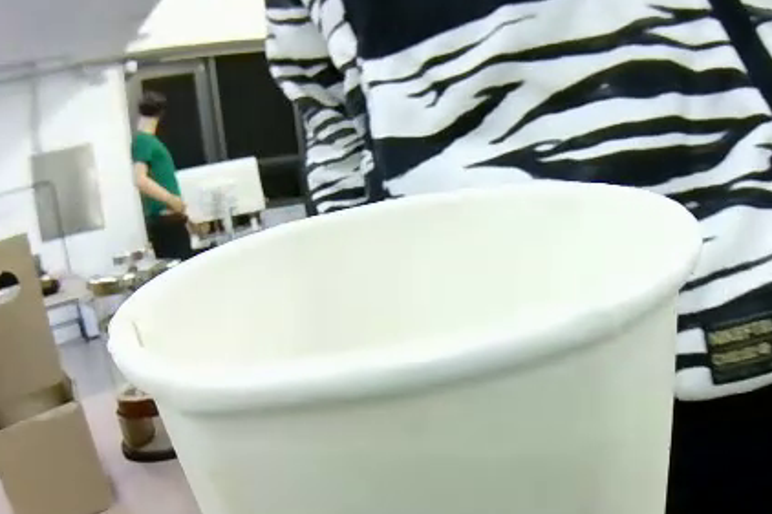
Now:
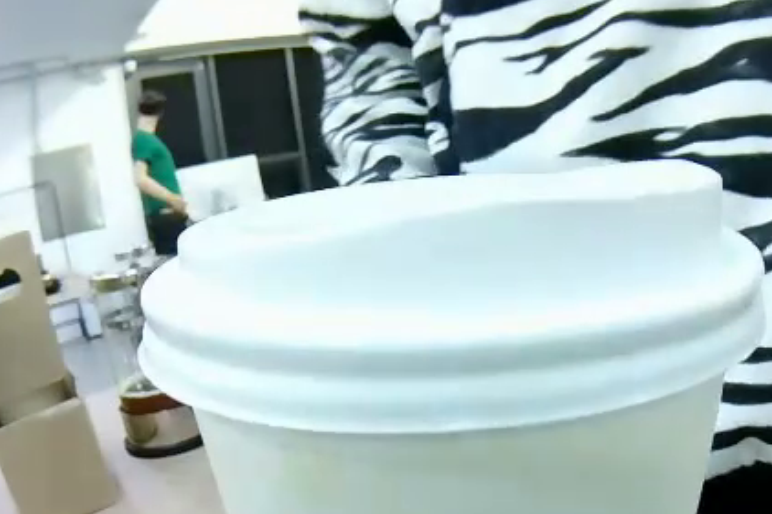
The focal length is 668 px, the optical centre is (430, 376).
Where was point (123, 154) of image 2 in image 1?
[123, 155]
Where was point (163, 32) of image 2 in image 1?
[164, 32]
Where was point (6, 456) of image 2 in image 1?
[2, 459]
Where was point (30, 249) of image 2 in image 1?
[28, 251]
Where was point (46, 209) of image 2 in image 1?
[45, 209]
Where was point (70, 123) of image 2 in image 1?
[70, 123]
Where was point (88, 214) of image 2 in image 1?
[88, 215]
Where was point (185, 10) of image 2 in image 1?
[186, 11]
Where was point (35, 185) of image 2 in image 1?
[35, 185]
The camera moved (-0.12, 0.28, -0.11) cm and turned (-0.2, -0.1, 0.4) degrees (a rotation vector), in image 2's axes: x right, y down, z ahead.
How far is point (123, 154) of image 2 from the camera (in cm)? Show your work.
In image 1: (123, 155)
Lens distortion: too large to triangulate
Depth by eye ≈ 557.2 cm
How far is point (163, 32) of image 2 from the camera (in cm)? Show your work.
In image 1: (164, 32)
Lens distortion: too large to triangulate
Depth by eye ≈ 518.3 cm
